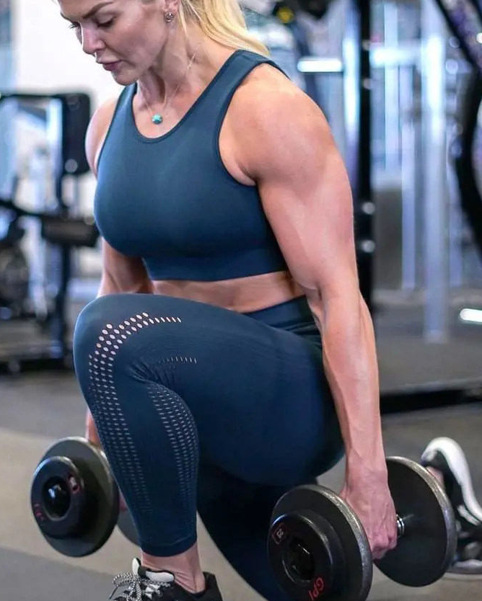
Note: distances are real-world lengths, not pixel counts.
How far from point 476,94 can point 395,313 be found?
328 cm

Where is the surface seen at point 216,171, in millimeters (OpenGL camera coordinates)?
(-32, 168, -1673)

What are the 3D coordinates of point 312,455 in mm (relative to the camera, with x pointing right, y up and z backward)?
(96, -211, -1744)

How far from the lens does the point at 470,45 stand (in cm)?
420

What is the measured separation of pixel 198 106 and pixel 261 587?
2.61 feet

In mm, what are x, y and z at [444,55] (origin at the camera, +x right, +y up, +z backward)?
(929, 1125, -5897)

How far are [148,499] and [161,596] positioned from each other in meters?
0.13

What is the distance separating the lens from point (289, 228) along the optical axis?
5.41 ft

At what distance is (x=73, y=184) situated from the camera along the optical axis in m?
7.48

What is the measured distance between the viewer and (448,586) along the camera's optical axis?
2.33 metres

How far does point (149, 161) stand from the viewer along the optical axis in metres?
1.71

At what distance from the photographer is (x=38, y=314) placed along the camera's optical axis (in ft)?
21.4

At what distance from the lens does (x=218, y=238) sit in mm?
1702

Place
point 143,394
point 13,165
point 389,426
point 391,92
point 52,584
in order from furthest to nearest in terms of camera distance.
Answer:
point 13,165
point 391,92
point 389,426
point 52,584
point 143,394

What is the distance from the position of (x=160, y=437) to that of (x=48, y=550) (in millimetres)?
1072

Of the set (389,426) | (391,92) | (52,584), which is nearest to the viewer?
(52,584)

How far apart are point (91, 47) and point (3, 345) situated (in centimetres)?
477

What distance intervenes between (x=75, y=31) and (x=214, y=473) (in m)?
0.69

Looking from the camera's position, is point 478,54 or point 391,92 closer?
point 478,54

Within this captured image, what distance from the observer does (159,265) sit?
5.88 feet

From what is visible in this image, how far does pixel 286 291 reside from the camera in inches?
69.7

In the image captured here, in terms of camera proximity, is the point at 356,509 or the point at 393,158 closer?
the point at 356,509
